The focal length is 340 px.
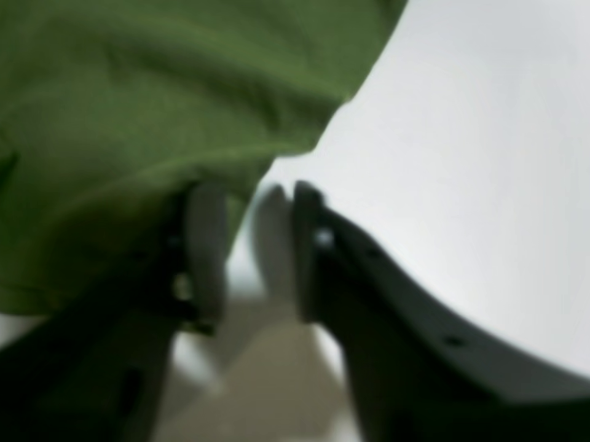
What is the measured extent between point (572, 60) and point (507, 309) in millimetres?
99

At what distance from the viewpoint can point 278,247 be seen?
4.72 inches

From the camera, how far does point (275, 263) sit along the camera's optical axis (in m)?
0.119

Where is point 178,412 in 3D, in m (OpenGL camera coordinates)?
(-0.040, -0.065, -0.110)

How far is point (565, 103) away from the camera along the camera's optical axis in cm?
13.9

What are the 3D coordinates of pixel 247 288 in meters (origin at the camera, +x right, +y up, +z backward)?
(-0.017, -0.024, -0.117)

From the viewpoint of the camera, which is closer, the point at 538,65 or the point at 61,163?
the point at 61,163

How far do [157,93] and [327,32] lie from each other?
65 mm

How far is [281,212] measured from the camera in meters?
0.119

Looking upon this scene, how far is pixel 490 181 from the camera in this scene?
0.132 m

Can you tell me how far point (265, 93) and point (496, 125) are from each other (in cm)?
8.9

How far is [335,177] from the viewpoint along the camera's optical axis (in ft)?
0.410

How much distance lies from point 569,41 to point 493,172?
62 mm

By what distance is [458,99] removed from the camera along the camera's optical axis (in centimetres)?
13.4

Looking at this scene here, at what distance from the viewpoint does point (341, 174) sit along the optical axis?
0.125 m

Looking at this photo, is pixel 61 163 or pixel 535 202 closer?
pixel 61 163

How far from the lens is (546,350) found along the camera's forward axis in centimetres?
12.9

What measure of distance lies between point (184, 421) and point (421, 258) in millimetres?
100

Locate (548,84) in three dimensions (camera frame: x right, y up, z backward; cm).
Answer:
(9.5, 5.2, -13.8)

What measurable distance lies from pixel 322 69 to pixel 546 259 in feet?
0.346
